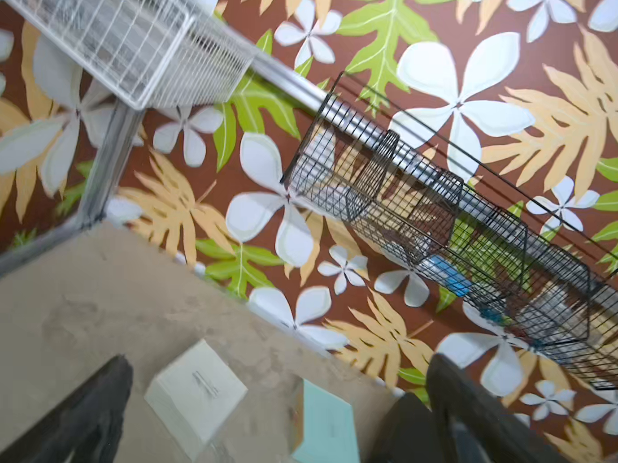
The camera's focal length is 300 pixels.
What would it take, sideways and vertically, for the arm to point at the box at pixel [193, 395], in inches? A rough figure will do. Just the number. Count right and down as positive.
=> (-4, 11)
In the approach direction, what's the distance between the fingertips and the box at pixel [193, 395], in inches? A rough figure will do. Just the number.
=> 6
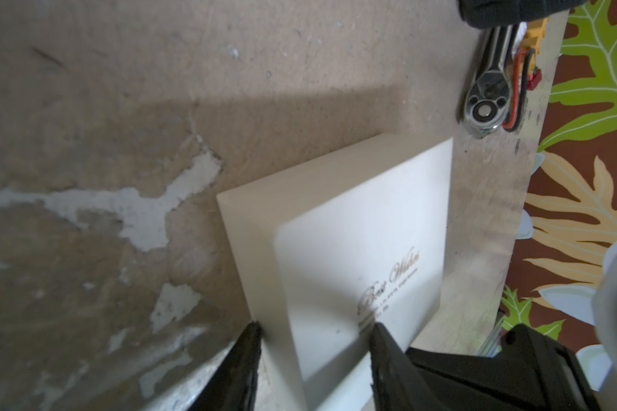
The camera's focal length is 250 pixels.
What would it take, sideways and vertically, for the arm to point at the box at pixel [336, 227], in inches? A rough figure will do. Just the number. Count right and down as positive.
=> (0, -2)
